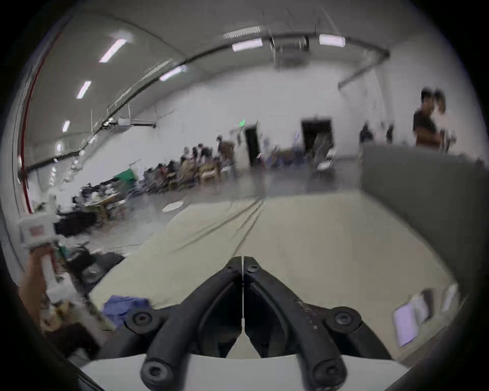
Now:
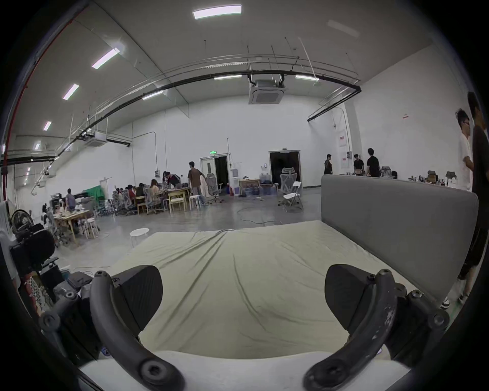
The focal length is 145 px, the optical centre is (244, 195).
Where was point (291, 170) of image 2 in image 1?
[325, 139]
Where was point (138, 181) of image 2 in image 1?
[168, 159]
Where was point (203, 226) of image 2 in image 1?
[236, 197]
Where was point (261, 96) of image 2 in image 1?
[287, 61]
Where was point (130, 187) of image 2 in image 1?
[160, 166]
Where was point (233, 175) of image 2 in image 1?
[264, 145]
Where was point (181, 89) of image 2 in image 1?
[201, 64]
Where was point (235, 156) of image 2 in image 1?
[265, 125]
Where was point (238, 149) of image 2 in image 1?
[268, 118]
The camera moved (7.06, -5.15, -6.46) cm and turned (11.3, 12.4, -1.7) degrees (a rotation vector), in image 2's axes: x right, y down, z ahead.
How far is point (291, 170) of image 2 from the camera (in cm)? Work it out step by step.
In image 1: (325, 139)
Lens distortion: too large to triangulate
Depth ≈ 399.1 cm
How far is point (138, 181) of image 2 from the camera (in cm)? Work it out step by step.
In image 1: (168, 159)
Lens distortion: too large to triangulate
Depth ≈ 706.7 cm
